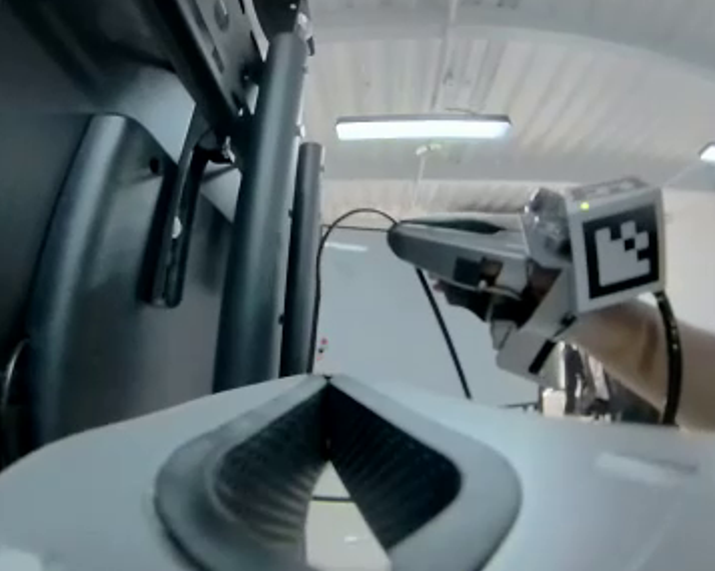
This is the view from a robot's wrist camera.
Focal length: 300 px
how far is the spot at pixel (83, 37) from the spot at pixel (521, 151) in real life
Give it in millimeters. Answer in JSON. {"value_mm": 3258}
Checking: how far is the spot at pixel (213, 223) from my camera right now (millimeters)? Answer in JSON. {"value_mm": 295}
Tell me the distance from the camera to the spot at pixel (521, 151). Give it in millimeters. Answer in JSON. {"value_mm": 2603}
In terms of depth, which comes first from the camera: the spot at pixel (179, 105) or the spot at pixel (379, 63)? Answer in JSON. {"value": "spot at pixel (179, 105)"}
